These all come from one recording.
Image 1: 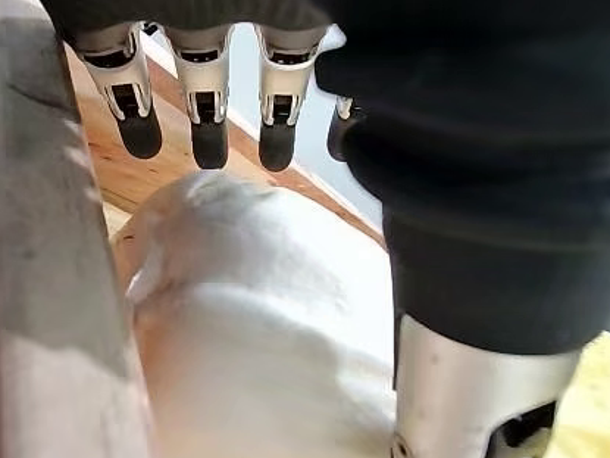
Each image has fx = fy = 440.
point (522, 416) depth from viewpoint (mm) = 78
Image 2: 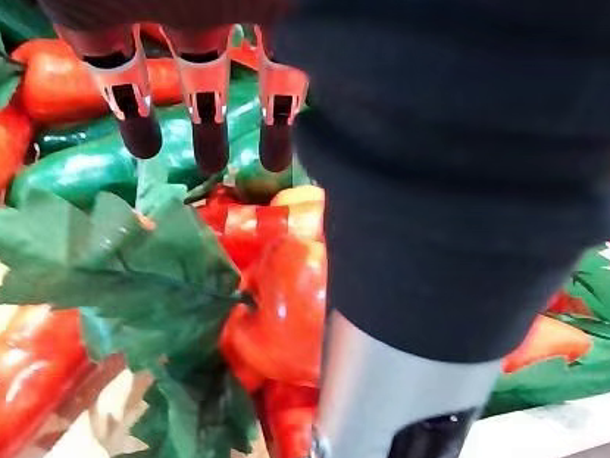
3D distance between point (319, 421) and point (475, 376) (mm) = 29
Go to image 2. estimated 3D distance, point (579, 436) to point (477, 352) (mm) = 118
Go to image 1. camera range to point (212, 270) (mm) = 122
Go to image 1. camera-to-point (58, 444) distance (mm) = 50
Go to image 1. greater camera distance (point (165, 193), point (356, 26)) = point (165, 193)
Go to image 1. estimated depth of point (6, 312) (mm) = 55
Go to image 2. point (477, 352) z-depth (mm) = 63
